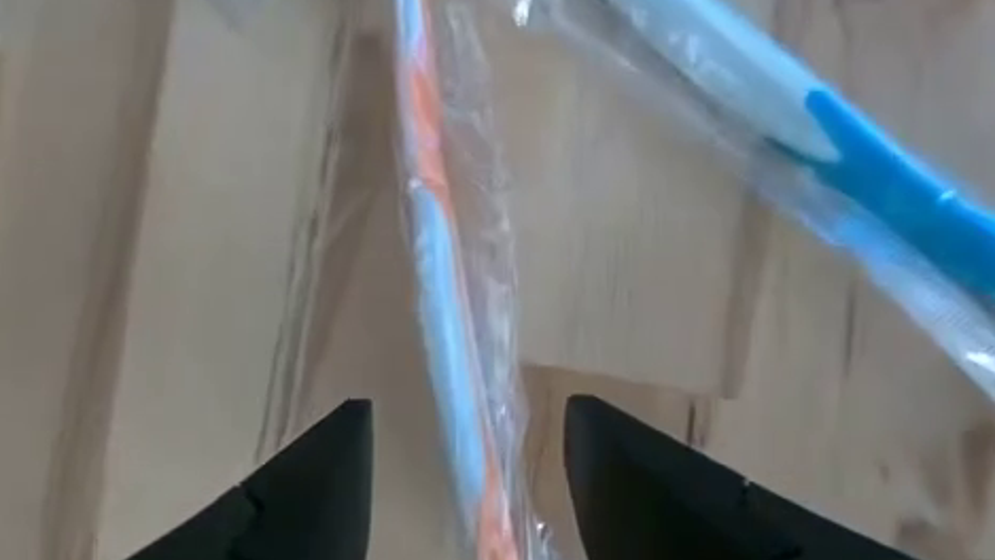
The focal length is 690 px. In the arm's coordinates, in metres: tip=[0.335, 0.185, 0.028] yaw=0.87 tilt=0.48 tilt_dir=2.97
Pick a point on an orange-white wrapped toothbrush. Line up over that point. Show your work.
Orange-white wrapped toothbrush: at (444, 285)
Spot straight below the gripper: (505, 403)
Error right in the picture ≈ -0.011 m
Error up in the picture ≈ 0.024 m
Picture right, in the arm's axes = (cos(yaw), sin(yaw)) = (cos(0.87), sin(0.87)) = (0.645, 0.764)
Picture up, in the arm's axes = (-sin(yaw), cos(yaw)) = (-0.764, 0.645)
Move = error right * picture right + error up * picture up = -0.011 * (0.645, 0.764) + 0.024 * (-0.764, 0.645) = (-0.025, 0.007) m
Target = tip + move = (0.335, 0.185) + (-0.025, 0.007) = (0.310, 0.192) m
Length of the move = sqrt((-0.025)^2 + 0.007^2) = 0.026 m
Lined up to begin with (within 0.02 m)? 0.026 >= 0.02, so no
